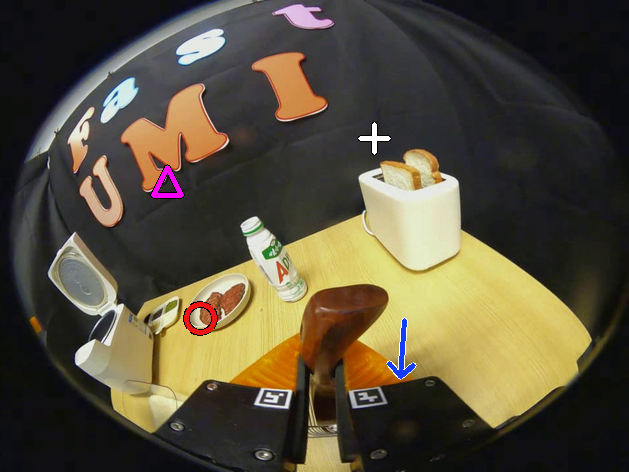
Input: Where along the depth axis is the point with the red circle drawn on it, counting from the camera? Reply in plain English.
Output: About 0.434 m.
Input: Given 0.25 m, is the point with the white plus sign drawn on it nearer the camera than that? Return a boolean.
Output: False
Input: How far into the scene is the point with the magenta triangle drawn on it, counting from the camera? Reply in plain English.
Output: Its depth is about 0.551 m.
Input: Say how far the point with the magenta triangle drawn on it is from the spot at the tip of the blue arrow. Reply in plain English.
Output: Best guess: 0.765 m.
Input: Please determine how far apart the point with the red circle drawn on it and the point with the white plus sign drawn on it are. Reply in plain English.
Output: 0.758 m or so.
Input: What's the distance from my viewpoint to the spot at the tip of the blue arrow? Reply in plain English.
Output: Roughly 0.076 m from the viewpoint.
